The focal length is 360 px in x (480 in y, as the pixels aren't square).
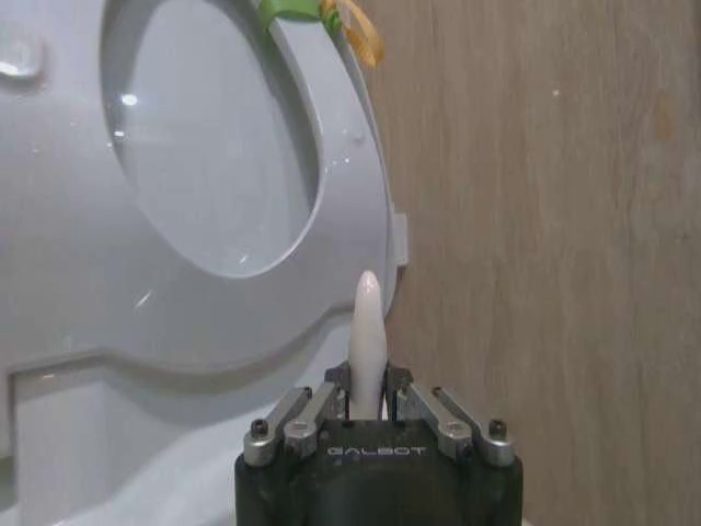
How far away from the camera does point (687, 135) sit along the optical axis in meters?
0.44

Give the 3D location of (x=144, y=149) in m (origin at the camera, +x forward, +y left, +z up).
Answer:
(0.344, 0.201, 0.087)

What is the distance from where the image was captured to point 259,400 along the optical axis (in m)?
0.35

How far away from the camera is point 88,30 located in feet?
0.93

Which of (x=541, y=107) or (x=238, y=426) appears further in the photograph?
(x=541, y=107)

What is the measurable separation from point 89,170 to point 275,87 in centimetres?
24.8

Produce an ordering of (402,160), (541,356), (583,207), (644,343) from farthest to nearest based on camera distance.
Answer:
(402,160)
(541,356)
(583,207)
(644,343)

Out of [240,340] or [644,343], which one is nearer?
[240,340]

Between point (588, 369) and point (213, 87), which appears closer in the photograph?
point (213, 87)

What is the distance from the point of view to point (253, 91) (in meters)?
0.44

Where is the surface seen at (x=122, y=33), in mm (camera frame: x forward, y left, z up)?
(341, 221, 171)

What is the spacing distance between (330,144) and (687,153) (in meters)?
0.45

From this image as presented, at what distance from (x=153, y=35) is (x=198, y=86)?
2.17 inches

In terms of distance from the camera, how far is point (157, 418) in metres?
0.29

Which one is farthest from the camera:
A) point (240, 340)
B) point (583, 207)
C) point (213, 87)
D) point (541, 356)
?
point (541, 356)

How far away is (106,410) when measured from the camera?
0.868ft

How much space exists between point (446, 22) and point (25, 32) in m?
0.67

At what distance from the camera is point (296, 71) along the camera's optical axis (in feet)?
1.38

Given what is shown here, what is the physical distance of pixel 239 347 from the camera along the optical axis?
12.36 inches

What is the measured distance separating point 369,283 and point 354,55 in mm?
339

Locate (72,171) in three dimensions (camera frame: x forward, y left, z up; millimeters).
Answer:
(247, 194, 51)

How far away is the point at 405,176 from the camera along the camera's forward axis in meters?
0.80

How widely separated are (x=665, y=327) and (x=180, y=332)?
22.94 inches
